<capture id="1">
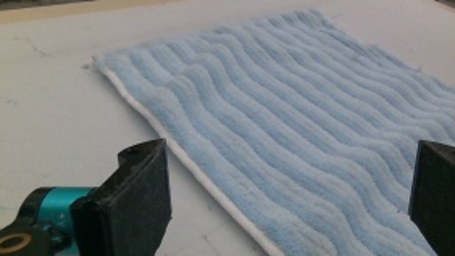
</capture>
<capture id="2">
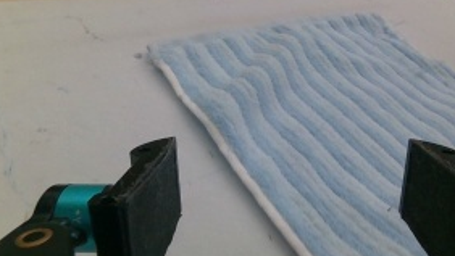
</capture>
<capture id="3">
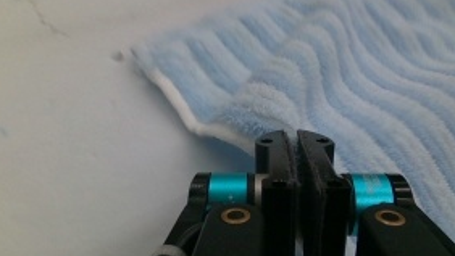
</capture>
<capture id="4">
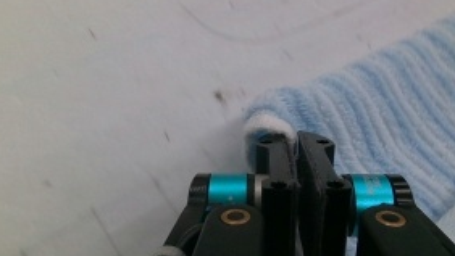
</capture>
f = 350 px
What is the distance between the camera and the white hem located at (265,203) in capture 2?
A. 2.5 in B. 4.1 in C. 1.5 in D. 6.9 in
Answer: D.
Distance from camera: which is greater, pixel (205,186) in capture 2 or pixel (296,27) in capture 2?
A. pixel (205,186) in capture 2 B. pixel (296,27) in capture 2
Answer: B.
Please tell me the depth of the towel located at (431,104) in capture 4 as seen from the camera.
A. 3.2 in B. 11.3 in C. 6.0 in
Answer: C.
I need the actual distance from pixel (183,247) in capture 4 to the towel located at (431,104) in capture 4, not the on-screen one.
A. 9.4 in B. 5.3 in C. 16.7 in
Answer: B.
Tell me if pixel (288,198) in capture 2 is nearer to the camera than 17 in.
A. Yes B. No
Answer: A.
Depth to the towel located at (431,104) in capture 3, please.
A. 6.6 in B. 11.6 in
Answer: A.
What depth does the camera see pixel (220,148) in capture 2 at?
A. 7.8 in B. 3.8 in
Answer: A.
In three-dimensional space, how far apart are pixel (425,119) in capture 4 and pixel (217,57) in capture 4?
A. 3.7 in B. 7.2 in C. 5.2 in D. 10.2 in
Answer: A.
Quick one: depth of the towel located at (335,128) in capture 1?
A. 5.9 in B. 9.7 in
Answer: B.
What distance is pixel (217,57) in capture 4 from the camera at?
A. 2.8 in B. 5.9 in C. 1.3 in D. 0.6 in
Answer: B.
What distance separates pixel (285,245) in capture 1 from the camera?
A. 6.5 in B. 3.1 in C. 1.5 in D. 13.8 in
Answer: A.
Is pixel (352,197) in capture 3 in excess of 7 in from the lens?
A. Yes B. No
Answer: B.
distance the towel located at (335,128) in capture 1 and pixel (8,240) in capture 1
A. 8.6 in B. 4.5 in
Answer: A.
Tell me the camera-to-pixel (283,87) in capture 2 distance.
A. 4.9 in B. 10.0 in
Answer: B.
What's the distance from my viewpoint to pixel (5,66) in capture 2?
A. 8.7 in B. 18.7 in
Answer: A.
